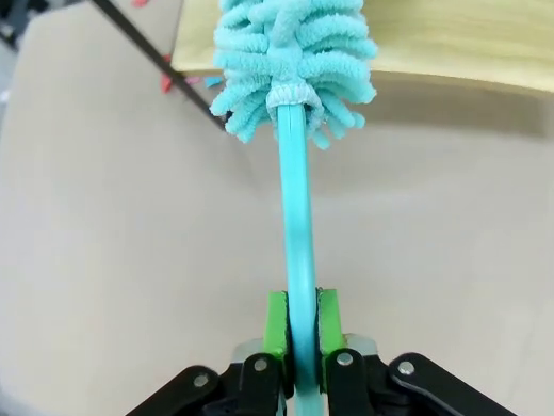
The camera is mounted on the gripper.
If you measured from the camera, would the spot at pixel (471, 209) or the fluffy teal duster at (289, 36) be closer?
fluffy teal duster at (289, 36)
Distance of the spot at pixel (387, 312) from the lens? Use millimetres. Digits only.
386
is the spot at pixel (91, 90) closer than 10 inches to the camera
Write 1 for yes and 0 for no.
0
